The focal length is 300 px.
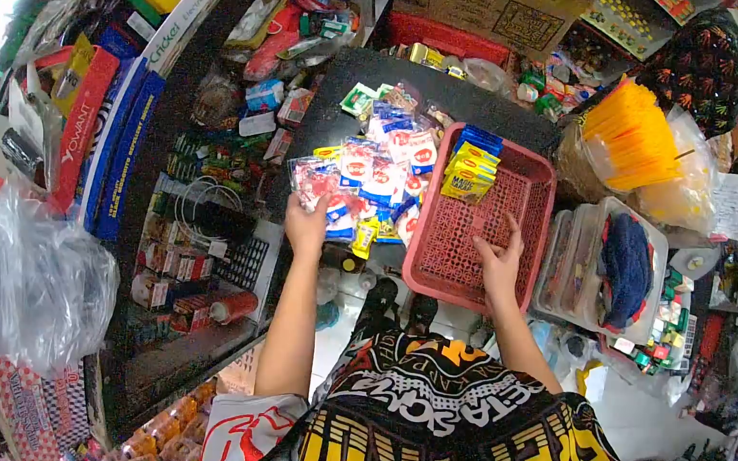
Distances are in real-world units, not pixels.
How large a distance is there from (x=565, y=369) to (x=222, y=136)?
1412 mm

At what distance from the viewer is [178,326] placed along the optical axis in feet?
1.525

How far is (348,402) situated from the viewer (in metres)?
0.194

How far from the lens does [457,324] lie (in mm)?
1134

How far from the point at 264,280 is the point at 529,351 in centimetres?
57.7

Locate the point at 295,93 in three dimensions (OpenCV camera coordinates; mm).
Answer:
(-158, -298, 576)

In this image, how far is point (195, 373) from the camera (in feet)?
1.367

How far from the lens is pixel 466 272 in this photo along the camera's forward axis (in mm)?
491

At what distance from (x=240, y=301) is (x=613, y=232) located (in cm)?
69.6

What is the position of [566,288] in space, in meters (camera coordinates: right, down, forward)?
(0.290, 0.080, 0.356)

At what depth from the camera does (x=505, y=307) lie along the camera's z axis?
1.136 feet

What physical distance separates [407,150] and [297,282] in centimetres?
26.5

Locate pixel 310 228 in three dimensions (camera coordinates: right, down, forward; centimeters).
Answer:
(-8.2, -0.3, 40.5)

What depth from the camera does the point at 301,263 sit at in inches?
14.97

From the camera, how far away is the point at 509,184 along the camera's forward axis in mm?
506

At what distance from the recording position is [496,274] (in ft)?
1.187

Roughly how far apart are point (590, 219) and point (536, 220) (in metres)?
0.120
